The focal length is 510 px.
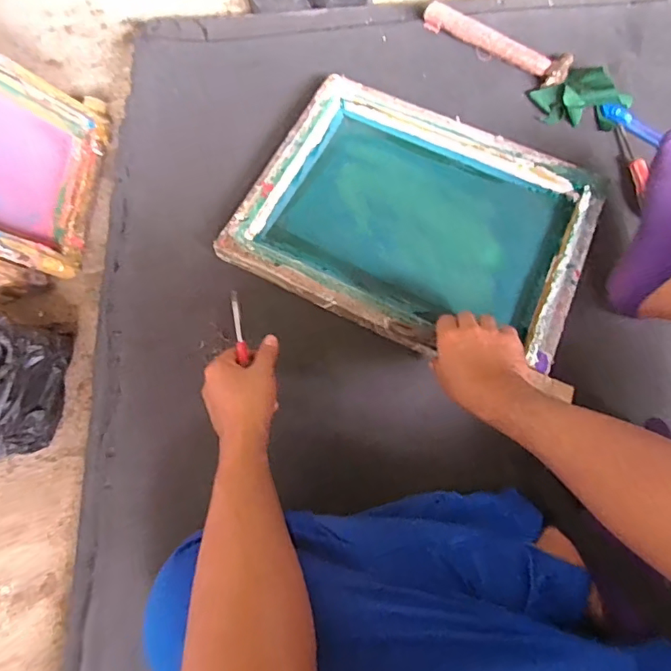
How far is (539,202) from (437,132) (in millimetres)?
188

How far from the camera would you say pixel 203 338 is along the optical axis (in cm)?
67.4

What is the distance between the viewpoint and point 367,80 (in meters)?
0.814

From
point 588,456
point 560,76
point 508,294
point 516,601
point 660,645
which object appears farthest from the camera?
point 560,76

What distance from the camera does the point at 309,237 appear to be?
28.49 inches

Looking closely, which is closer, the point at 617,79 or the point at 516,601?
the point at 516,601

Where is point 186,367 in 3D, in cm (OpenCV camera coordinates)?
(-19.1, 3.8, 66.2)

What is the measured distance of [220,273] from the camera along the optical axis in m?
0.709

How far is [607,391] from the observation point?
704 millimetres

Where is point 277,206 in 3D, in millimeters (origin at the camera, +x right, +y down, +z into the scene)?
(-84, -190, 730)

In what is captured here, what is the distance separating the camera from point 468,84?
818 mm

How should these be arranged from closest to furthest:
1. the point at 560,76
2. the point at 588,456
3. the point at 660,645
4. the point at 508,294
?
the point at 588,456 < the point at 660,645 < the point at 508,294 < the point at 560,76

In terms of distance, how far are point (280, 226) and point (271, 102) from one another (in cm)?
23.9

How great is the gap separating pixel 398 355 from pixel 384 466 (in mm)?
140

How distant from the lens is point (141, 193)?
71.7 cm

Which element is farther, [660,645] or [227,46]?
[227,46]

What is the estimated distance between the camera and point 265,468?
0.488 meters

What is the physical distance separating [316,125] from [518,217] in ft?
1.097

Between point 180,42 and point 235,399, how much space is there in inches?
26.18

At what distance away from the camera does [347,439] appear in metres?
0.666

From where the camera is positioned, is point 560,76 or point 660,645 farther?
point 560,76

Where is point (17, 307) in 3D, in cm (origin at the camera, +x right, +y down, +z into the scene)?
(-47.2, -4.5, 75.5)

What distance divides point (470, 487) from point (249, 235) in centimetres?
42.7
